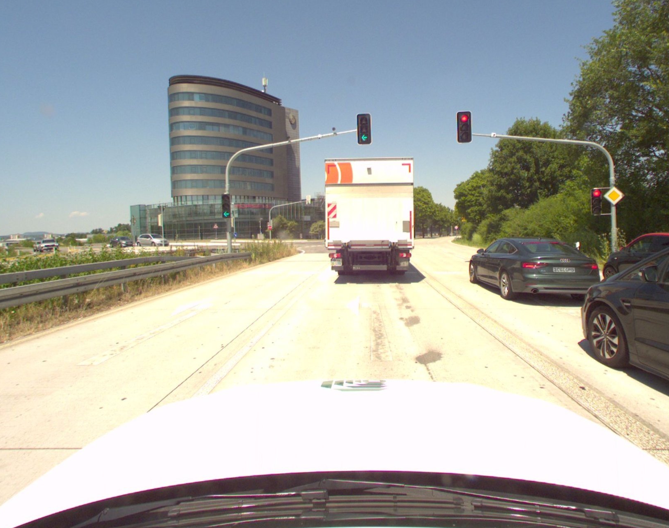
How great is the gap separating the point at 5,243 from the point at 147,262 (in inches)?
1567

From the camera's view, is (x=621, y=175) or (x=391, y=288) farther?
(x=621, y=175)

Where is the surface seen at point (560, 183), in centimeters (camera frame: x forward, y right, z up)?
(3874, 2277, 802)

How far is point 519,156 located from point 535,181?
3.03m

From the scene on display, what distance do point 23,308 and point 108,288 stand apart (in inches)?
82.0

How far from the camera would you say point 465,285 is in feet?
37.0

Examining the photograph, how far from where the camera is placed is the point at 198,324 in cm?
693

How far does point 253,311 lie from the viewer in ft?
26.4

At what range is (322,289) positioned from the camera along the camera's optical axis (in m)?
10.8

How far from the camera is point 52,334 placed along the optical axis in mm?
6533

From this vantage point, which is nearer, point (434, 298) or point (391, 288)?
point (434, 298)

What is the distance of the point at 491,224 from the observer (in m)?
45.5

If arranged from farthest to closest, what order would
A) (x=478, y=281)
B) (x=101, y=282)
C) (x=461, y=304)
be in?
(x=478, y=281) → (x=101, y=282) → (x=461, y=304)

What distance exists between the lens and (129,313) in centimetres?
810

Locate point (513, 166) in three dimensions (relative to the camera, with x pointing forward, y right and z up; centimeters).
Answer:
(3982, 1860, 991)

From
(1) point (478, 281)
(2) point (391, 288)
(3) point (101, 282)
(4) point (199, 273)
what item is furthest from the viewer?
(4) point (199, 273)

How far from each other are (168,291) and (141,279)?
31.4 inches

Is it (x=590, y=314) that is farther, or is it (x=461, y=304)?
(x=461, y=304)

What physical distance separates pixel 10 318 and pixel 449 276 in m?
11.4

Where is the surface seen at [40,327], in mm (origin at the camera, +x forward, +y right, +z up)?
(6999, -4902, -1019)

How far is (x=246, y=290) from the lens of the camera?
1083cm

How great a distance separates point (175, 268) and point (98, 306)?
391 cm

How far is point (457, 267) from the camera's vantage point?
16869mm
